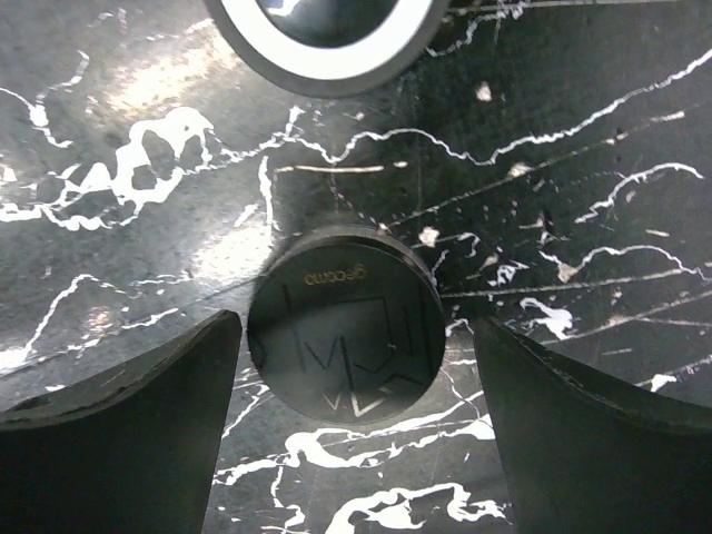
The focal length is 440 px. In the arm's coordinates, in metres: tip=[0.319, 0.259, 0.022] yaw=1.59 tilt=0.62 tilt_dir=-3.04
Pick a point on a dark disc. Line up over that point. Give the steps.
Dark disc: at (345, 339)
Going straight down, the gripper lands at: (355, 328)
Gap right in the picture ≈ -0.002 m
Gap up in the picture ≈ 0.003 m
Picture right, in the arm's axes = (cos(yaw), sin(yaw)) = (cos(1.59), sin(1.59)) = (-0.019, 1.000)
Picture up, in the arm's axes = (-sin(yaw), cos(yaw)) = (-1.000, -0.019)
Move = gap right × picture right + gap up × picture up = -0.002 × (-0.019, 1.000) + 0.003 × (-1.000, -0.019) = (-0.003, -0.002) m
Target = tip + move = (0.319, 0.259) + (-0.003, -0.002) = (0.316, 0.257) m
Length of the move = √((-0.003)² + (-0.002)²) = 0.004 m
Lined up to begin with (within 0.02 m)? 0.004 < 0.02, so yes
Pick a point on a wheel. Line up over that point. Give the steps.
Wheel: at (323, 45)
Going straight down, the gripper lands at: (355, 328)
Gap right in the picture ≈ -0.002 m
Gap up in the picture ≈ 0.080 m
Picture right, in the arm's axes = (cos(yaw), sin(yaw)) = (cos(1.59), sin(1.59)) = (-0.019, 1.000)
Picture up, in the arm's axes = (-sin(yaw), cos(yaw)) = (-1.000, -0.019)
Move = gap right × picture right + gap up × picture up = -0.002 × (-0.019, 1.000) + 0.080 × (-1.000, -0.019) = (-0.080, -0.004) m
Target = tip + move = (0.319, 0.259) + (-0.080, -0.004) = (0.239, 0.255) m
Length of the move = √((-0.080)² + (-0.004)²) = 0.080 m
Lined up to begin with (within 0.02 m)? 0.080 ≥ 0.02, so no
